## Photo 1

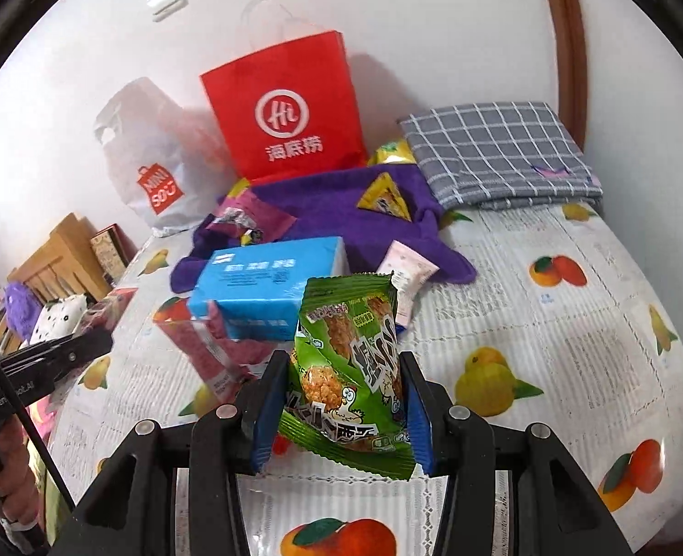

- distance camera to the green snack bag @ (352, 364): 3.6 inches
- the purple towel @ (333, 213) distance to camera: 16.3 inches
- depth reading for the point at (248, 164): 17.9 inches
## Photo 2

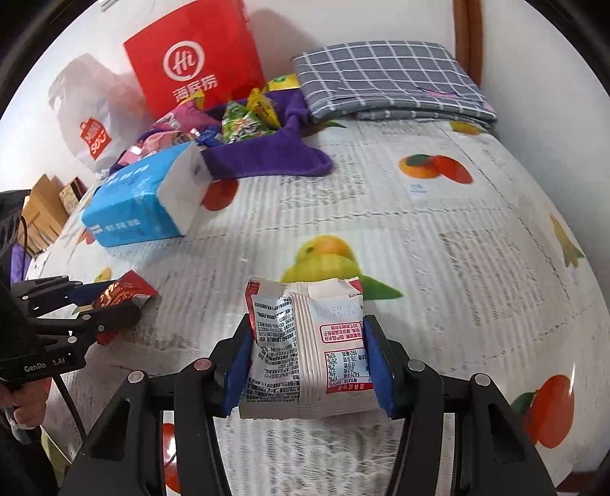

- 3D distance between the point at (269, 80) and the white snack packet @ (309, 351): 21.3 inches
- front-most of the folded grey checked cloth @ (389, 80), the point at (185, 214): the point at (185, 214)
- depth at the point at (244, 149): 8.4 inches
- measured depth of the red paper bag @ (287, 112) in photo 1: 15.0 inches
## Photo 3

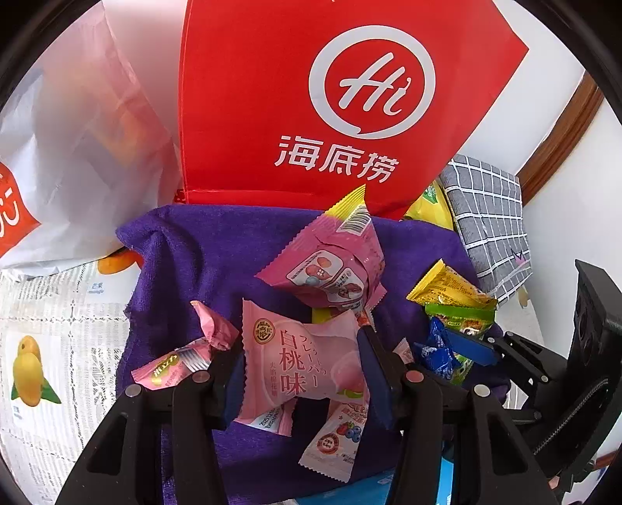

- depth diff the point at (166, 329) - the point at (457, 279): -3.0 inches
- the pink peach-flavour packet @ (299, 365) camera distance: 4.7 inches
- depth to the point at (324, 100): 4.5 inches
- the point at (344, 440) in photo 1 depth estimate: 3.6 inches
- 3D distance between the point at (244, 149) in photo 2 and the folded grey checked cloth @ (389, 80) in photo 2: 11.4 inches
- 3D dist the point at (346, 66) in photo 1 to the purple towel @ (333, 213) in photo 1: 9.1 inches
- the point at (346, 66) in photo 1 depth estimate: 13.1 inches
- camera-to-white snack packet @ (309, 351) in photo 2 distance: 3.8 inches
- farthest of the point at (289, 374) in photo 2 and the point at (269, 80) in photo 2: the point at (269, 80) in photo 2
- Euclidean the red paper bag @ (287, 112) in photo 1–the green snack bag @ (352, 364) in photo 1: 16.4 inches
